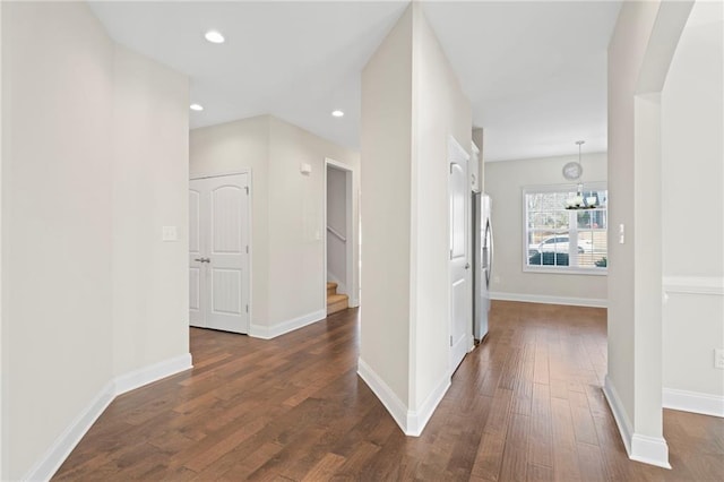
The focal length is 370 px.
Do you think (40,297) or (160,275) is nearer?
(40,297)

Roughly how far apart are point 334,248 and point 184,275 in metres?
3.33

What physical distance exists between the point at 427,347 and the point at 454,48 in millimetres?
2250

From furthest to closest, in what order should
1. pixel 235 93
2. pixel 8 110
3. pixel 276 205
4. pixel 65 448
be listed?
1. pixel 276 205
2. pixel 235 93
3. pixel 65 448
4. pixel 8 110

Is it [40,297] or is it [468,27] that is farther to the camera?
[468,27]

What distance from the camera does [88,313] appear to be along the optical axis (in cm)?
239

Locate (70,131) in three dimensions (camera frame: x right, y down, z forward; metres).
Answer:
(-1.73, -0.65, 2.17)

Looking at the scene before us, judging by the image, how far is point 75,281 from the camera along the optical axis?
2219mm

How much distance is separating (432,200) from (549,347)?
258cm

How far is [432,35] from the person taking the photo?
2.57 meters

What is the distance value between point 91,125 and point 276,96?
1.81 meters

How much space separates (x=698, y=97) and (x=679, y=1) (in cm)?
150

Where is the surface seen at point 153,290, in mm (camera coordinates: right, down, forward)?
(-1735, 409, 3041)

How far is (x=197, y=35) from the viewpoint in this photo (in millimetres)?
2666

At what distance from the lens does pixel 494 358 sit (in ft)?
12.1

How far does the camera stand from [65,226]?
6.86 ft

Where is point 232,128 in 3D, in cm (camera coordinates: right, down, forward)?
(-163, -141, 459)

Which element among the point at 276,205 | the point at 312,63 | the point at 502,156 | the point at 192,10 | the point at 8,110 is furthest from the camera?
the point at 502,156

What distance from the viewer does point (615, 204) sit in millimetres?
2525

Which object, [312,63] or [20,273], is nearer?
[20,273]

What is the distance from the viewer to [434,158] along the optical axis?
8.70 ft

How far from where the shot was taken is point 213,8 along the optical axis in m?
2.35

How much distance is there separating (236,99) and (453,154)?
2.34 m
